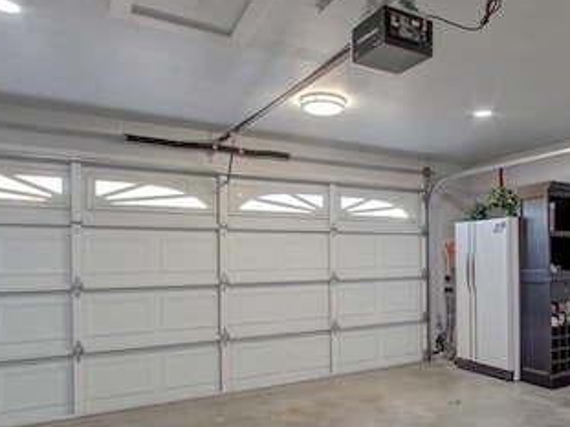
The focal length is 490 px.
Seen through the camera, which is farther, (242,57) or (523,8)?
(242,57)

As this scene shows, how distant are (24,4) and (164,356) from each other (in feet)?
10.1

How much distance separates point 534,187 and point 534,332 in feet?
4.99

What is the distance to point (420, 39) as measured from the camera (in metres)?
2.18

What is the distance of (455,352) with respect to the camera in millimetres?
5691

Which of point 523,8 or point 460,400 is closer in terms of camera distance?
point 523,8

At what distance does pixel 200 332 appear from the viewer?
500 centimetres

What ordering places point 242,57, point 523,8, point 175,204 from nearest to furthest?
point 523,8 → point 242,57 → point 175,204

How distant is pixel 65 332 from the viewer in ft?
15.1

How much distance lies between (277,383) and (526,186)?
352cm

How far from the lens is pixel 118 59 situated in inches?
142

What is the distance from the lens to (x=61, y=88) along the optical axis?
4.23 m

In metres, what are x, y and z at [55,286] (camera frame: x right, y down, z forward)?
(-1.88, 0.66, 4.64)

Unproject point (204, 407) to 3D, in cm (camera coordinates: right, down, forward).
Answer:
(-70, 179, 454)

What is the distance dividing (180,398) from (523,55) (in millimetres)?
4200

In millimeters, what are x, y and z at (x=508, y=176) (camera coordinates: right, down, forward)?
(2899, -486, 5890)

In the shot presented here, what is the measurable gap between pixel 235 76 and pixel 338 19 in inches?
45.6

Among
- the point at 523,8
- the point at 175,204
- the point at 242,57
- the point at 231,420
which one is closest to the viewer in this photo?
the point at 523,8

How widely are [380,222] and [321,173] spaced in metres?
0.98

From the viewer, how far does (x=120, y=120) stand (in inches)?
193

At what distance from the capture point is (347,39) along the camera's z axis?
9.74ft

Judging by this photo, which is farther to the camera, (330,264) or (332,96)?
(330,264)

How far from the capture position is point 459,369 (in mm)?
5322
